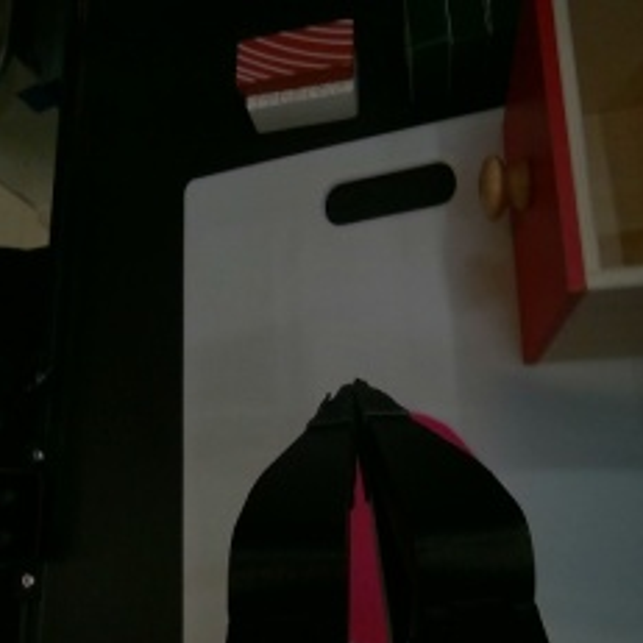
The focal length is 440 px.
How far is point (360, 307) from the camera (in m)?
0.249
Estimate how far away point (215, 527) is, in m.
0.241
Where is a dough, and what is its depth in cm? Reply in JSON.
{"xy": [368, 591], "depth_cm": 21.8}
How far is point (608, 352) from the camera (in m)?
0.206
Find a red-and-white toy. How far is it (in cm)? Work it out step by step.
Position in the image: (296, 51)
Edges: (238, 88), (355, 67)
Size in pixels = √((355 − 238)² + (88 − 67)²) = 119 px
True size ≈ 7.1 cm
Distance from the camera = focal length × true size / size in pixels = 440 × 7.1 / 119 = 26.3 cm
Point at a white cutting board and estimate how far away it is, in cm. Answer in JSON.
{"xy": [282, 307], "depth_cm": 25.9}
